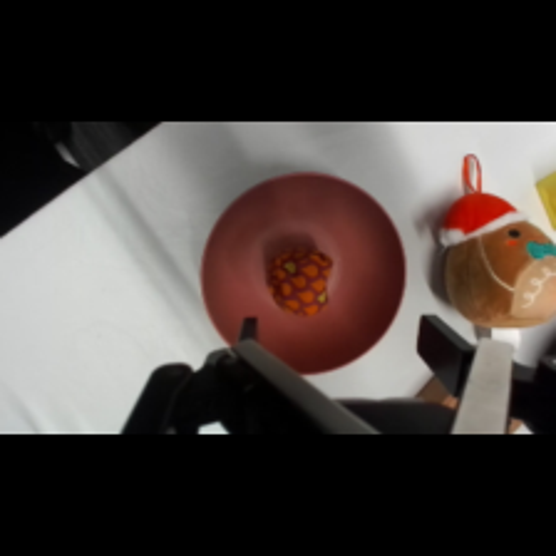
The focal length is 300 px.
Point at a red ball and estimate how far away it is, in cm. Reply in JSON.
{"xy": [301, 281], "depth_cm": 26.6}
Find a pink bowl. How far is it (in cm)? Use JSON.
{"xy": [242, 254], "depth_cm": 29.9}
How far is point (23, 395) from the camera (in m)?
0.331
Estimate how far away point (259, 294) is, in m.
0.313
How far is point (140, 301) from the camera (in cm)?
31.5
